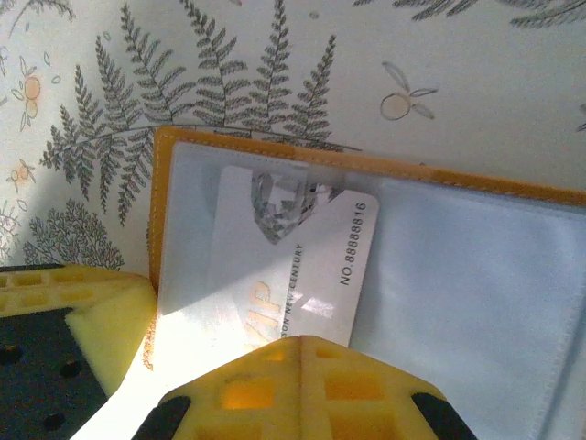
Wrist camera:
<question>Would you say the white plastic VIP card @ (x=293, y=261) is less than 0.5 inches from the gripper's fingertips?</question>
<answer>Nope</answer>
